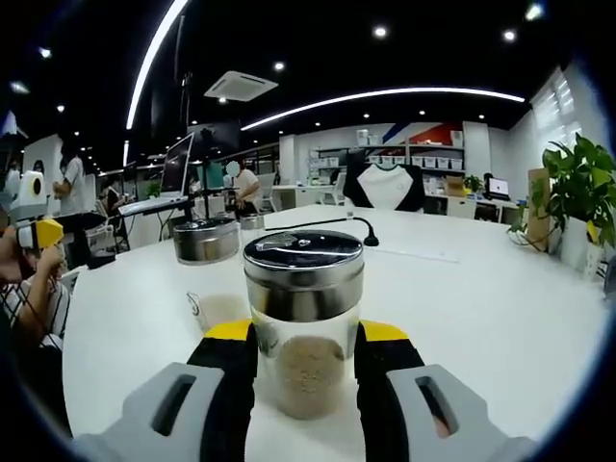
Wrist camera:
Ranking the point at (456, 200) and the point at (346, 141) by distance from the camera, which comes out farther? The point at (346, 141).
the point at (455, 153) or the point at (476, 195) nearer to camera The point at (476, 195).
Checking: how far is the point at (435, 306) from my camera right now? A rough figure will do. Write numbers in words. Twenty-one centimetres.
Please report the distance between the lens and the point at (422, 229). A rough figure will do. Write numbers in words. Fifty-seven centimetres.
